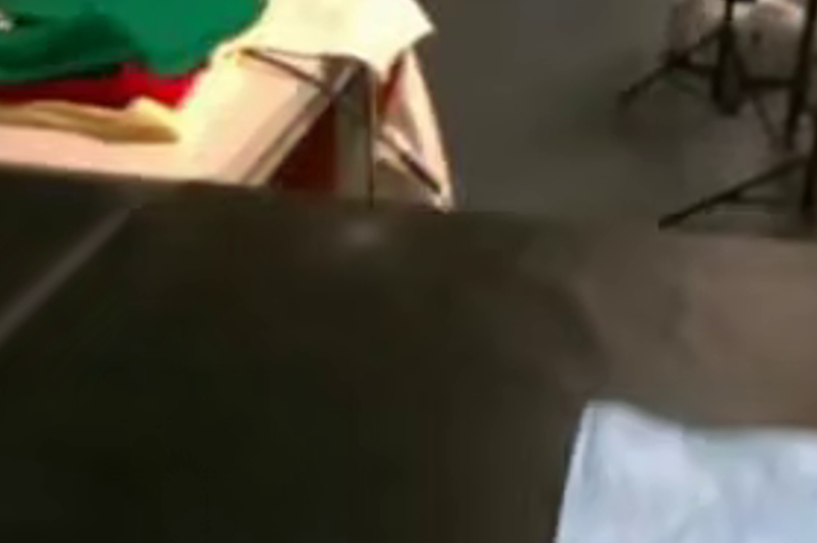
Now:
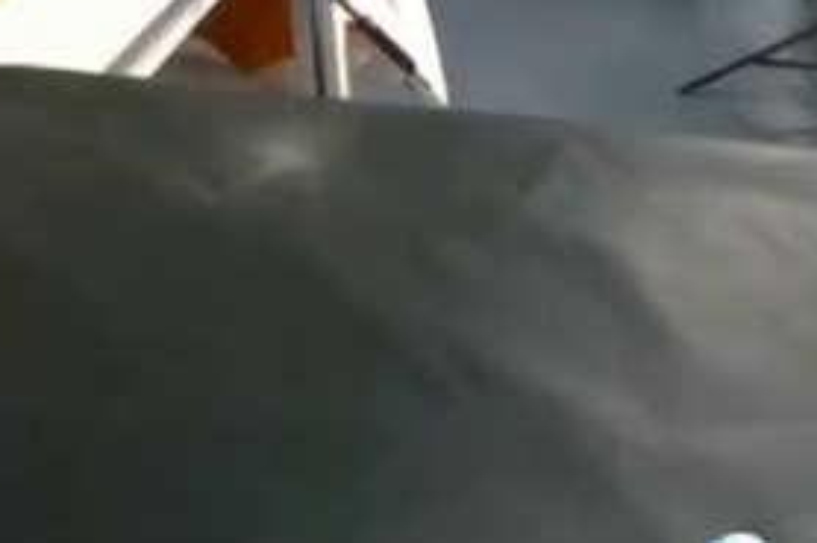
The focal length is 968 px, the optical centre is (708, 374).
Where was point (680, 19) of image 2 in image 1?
[659, 160]
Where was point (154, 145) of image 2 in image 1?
[286, 232]
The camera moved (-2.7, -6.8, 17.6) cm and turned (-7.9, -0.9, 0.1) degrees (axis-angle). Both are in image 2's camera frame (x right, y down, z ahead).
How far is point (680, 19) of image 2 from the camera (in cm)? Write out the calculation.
In image 1: (659, 160)
Lens distortion: small
Without the rotation = (659, 160) rotated by (7.9, 0.9, -0.1) degrees = (672, 15)
Parallax in x = 672 - 680 = -8 px, too small to triangulate
Estimated depth ≈ 258.0 cm
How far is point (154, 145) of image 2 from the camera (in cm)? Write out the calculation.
In image 1: (286, 232)
Lens distortion: small
Without the rotation = (286, 232) rotated by (7.9, 0.9, -0.1) degrees = (291, 94)
Parallax in x = 291 - 154 = 137 px
Pixels from centre = 291 - 708 = -417 px
Depth = (focal length · move right - pixels from centre · move ahead) / parallax = (968 · (-2.7) - (-417) · 17.6) / 137 = (-2613.6 - (-7339.2)) / 137 = 4725.6 / 137 = 34.5 cm
